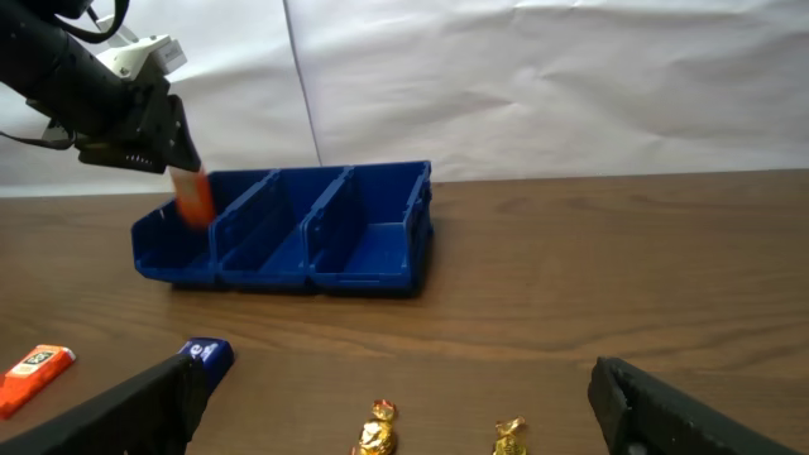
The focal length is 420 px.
Which way should the orange box at (48,359) slide to reach the farther side edge of the photo, right or left?
Answer:
right
If the robot grabbed at the view's centre and missed the orange box at (48,359), on which side of the orange box at (48,359) did that attempt land, right or left?
Answer:
right
